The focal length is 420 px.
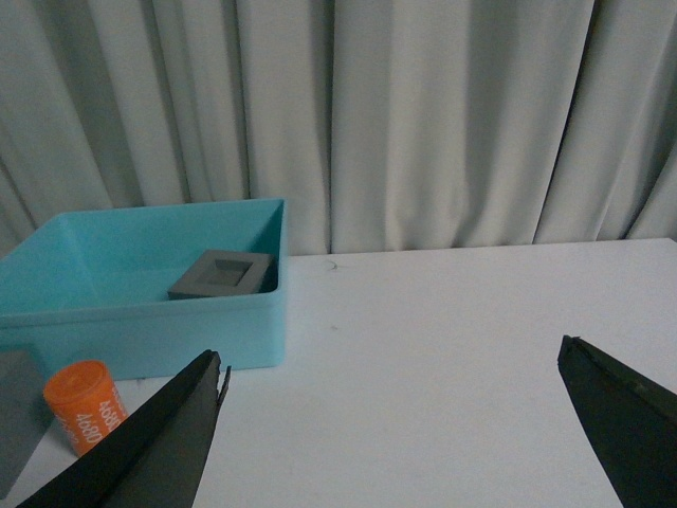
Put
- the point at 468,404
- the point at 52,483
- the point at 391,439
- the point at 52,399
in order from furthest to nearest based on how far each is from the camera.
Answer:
the point at 468,404 → the point at 391,439 → the point at 52,399 → the point at 52,483

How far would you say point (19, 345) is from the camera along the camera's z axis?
0.398m

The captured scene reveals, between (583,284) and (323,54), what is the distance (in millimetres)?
457

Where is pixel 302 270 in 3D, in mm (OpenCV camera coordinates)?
(-55, 17, 622)

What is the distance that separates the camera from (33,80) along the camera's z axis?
1.627 ft

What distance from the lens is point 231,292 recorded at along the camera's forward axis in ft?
1.411

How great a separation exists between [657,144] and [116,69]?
2.349ft

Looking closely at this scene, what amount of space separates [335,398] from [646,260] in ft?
1.702

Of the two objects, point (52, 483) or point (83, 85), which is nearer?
point (52, 483)

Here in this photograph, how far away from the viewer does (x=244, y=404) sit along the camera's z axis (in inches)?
16.37

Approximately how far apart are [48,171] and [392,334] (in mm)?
501

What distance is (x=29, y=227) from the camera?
614mm

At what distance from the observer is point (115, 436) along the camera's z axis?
7.1 centimetres

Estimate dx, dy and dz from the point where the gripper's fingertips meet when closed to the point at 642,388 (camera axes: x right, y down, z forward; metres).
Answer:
(0.049, 0.002, -0.022)

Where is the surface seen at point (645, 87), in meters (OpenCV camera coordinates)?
(0.382, -0.214, 0.520)

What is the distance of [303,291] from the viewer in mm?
577

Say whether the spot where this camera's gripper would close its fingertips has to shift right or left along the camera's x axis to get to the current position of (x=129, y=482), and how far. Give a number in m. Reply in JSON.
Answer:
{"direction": "left", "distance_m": 0.040}

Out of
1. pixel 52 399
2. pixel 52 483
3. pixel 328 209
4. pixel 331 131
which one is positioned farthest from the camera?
pixel 328 209

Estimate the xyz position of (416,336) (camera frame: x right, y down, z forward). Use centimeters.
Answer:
(9.1, 9.0, 49.6)

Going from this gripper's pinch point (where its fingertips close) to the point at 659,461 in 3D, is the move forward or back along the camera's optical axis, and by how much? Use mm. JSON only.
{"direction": "back", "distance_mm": 27}

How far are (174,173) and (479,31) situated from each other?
433mm

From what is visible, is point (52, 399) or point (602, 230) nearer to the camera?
point (52, 399)

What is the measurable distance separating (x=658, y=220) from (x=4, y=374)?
0.852 metres

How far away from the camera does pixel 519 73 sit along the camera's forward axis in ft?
1.688

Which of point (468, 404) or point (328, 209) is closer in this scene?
point (468, 404)

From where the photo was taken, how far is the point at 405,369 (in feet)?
1.477

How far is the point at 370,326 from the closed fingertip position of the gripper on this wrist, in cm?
41.6
